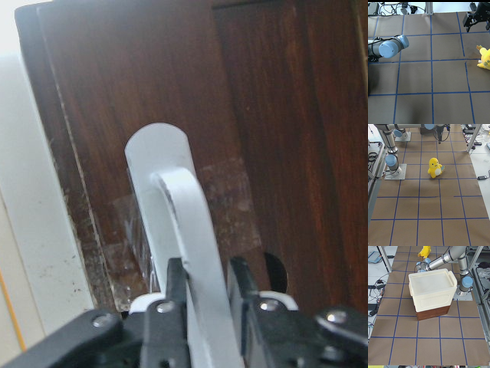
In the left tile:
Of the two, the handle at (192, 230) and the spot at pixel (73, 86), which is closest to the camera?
The handle at (192, 230)
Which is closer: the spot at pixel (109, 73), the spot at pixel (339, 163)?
The spot at pixel (109, 73)
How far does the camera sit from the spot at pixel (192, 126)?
7.4 inches
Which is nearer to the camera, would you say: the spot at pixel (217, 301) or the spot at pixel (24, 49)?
The spot at pixel (217, 301)
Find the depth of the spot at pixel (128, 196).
7.2 inches
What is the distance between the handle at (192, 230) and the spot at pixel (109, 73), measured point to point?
3.6 inches
